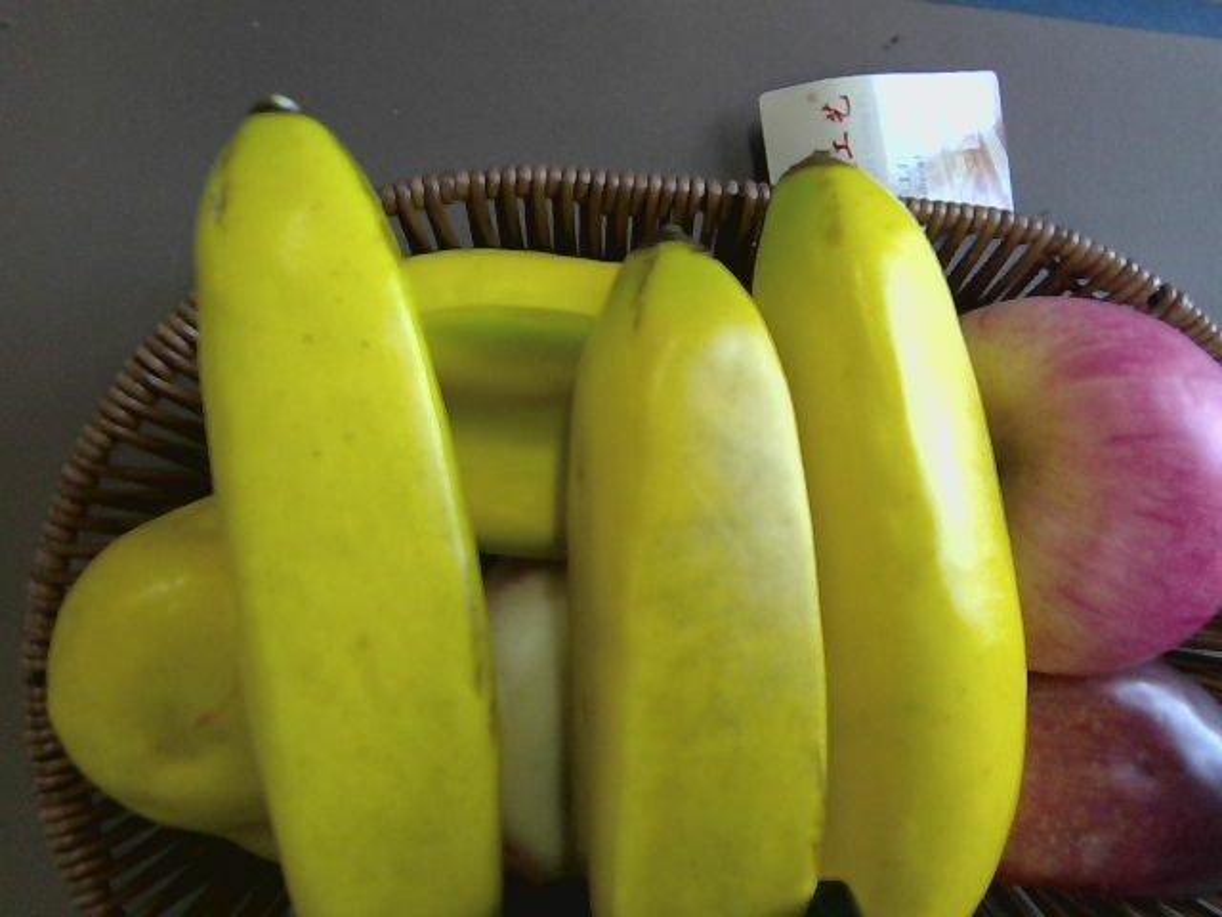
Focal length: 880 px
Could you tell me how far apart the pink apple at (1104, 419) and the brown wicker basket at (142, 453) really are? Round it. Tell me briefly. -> Just about 20 centimetres.
